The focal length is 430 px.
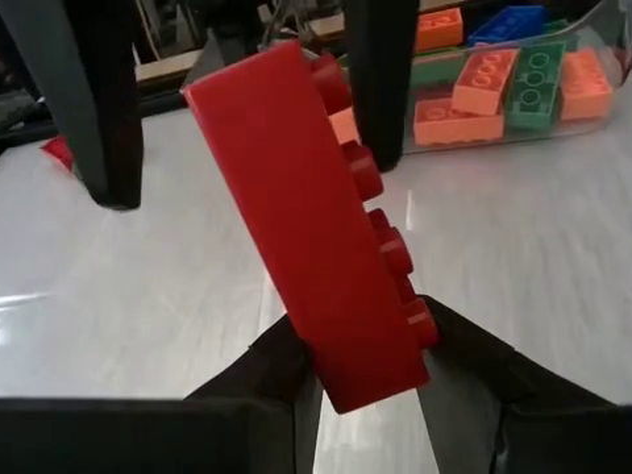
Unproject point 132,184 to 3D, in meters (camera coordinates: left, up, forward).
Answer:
(0.037, 0.010, 0.085)

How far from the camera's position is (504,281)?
25.1 centimetres

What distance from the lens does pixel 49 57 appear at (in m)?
0.070

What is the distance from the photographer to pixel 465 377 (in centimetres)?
6.7

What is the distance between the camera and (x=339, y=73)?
0.243ft

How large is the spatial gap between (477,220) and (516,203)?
3.0 centimetres

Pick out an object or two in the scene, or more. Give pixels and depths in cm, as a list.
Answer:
- long red block [310,211]: 7.5 cm

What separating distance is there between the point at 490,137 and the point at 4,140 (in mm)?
611

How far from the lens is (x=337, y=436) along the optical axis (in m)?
0.216

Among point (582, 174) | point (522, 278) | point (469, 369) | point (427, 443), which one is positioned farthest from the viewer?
point (582, 174)

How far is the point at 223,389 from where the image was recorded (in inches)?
2.42

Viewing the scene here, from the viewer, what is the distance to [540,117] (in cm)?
30.8

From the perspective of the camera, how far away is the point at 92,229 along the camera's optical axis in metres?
0.394

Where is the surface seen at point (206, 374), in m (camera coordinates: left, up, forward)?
(0.068, -0.085, 0.260)

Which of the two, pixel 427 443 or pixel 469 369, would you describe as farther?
pixel 427 443

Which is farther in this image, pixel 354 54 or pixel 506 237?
pixel 506 237

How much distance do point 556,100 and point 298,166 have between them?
0.307m

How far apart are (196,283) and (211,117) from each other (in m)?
0.258
